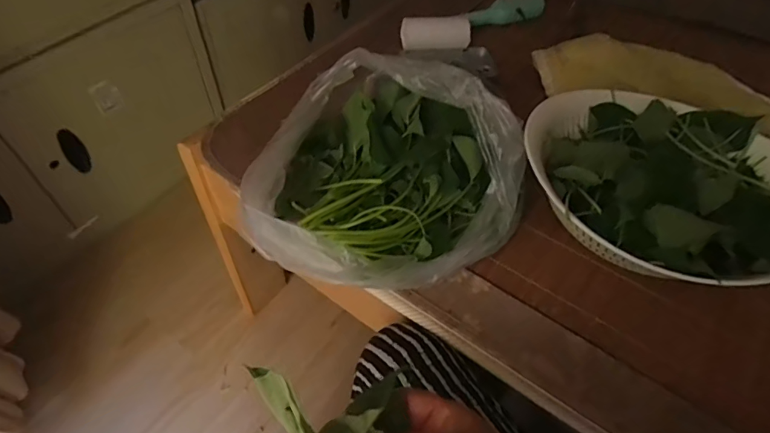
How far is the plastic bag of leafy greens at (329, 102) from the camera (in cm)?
48.6
